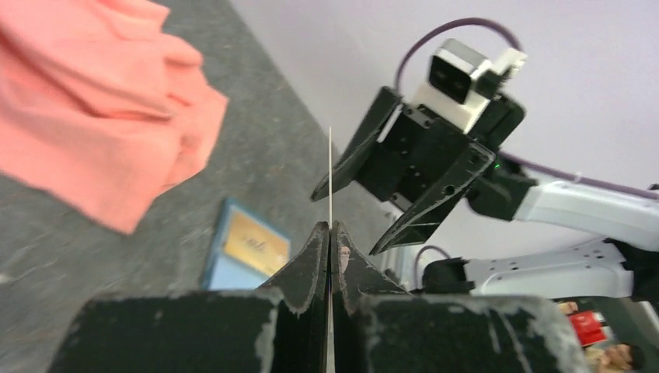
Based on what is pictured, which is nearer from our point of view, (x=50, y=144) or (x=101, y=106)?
(x=50, y=144)

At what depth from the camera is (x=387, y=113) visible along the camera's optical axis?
0.30 metres

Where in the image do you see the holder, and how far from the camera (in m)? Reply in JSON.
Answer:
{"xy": [245, 250], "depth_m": 0.367}

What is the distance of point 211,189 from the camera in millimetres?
386

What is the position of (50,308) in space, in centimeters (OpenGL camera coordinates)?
(-18.8, -8.0, -21.9)

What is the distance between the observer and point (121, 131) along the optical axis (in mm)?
279

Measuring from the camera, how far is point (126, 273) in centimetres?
26.7

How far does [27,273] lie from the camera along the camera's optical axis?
0.718 ft

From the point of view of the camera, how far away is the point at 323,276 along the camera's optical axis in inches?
3.48

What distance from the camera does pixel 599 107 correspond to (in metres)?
0.61

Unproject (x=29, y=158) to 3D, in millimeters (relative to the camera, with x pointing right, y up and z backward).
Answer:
(-227, 22, -247)

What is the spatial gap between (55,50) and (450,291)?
1.662ft

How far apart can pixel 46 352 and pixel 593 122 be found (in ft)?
2.68

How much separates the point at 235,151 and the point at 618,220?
1.580 ft

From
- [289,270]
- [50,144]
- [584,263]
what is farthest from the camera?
[584,263]

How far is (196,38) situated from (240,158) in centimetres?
21.6

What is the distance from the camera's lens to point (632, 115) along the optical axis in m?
0.60
